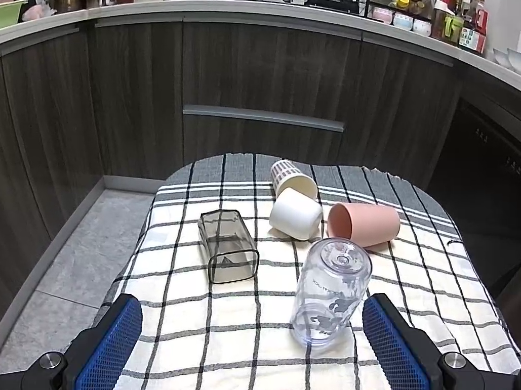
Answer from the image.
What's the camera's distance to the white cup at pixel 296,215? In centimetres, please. It's 44.7 centimetres away.
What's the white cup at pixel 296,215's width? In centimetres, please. About 7.4 centimetres.
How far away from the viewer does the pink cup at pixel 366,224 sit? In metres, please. Roughly 0.433 metres from the viewpoint.
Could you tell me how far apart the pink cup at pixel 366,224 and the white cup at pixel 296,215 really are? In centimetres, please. It comes to 10.5 centimetres.
